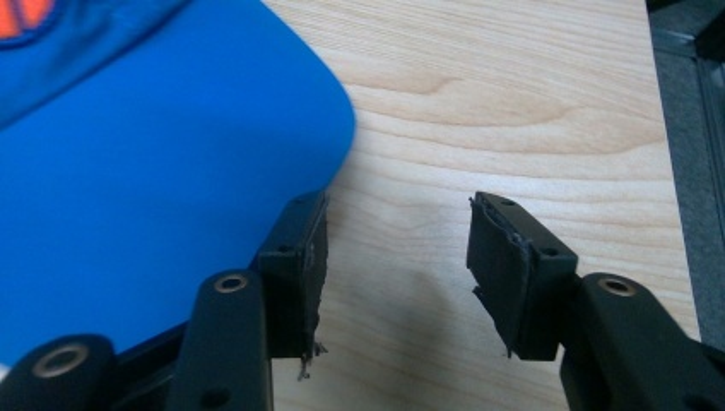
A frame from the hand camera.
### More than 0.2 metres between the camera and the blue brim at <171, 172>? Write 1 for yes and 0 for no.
0

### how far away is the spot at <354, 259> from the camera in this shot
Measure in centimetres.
~12.9 centimetres

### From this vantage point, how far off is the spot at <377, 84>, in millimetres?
~161 millimetres

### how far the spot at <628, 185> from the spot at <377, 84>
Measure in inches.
~4.4 inches

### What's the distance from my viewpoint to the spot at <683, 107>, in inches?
~45.2 inches

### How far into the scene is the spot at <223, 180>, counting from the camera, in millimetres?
~110 millimetres

